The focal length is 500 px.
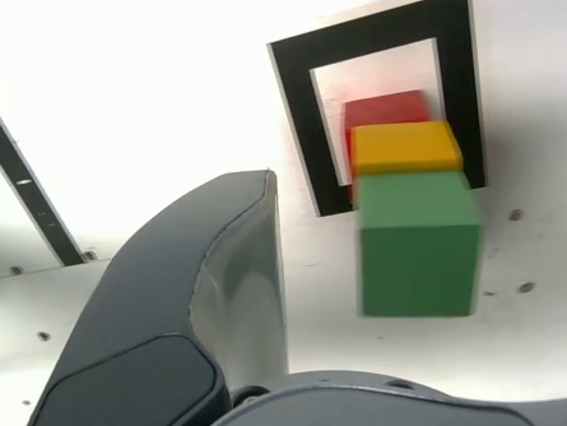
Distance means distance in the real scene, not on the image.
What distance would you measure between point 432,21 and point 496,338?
21.8cm

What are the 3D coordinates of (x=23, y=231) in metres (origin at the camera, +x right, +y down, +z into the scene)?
(-0.180, 0.013, 0.339)

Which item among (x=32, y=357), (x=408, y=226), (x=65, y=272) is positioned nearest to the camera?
(x=408, y=226)

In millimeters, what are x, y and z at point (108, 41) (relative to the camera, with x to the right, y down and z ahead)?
(-93, -91, 263)

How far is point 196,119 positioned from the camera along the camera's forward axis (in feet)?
0.922

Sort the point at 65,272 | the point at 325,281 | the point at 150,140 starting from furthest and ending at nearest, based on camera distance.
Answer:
the point at 65,272, the point at 325,281, the point at 150,140

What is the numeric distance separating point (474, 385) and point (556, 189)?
0.551 feet

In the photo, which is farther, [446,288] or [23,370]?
[23,370]

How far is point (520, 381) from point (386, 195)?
0.259 m

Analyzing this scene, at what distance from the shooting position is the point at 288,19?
24.7 cm

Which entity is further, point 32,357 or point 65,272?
point 32,357

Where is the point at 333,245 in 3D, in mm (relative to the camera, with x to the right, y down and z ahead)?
(31, 21, 316)

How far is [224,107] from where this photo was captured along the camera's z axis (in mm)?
275

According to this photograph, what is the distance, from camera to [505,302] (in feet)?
1.067

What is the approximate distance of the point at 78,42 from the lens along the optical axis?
0.265 m

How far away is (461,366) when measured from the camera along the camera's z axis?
36.0cm

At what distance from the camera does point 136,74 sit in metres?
0.271

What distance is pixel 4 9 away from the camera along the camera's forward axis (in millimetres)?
260

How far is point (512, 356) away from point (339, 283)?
13.6 centimetres

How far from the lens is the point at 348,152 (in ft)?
0.920

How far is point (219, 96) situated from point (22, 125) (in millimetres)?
126

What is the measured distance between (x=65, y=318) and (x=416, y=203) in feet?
1.016

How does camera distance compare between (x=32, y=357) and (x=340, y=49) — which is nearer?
(x=340, y=49)
